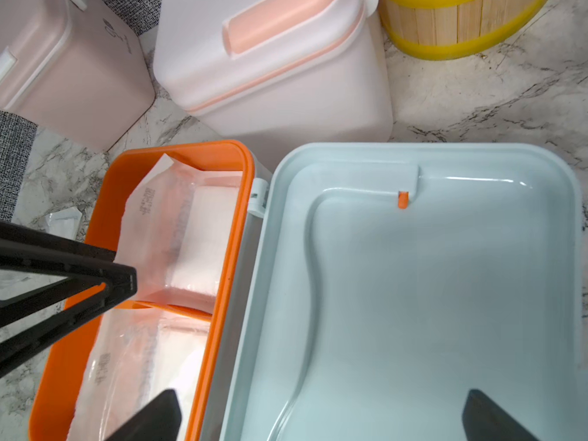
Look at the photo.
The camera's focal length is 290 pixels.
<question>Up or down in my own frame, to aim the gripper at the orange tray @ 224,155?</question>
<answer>up</answer>
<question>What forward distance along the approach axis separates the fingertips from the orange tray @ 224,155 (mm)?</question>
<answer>around 146 millimeters</answer>
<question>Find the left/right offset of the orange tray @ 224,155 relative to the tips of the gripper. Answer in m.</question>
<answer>left by 0.070 meters</answer>
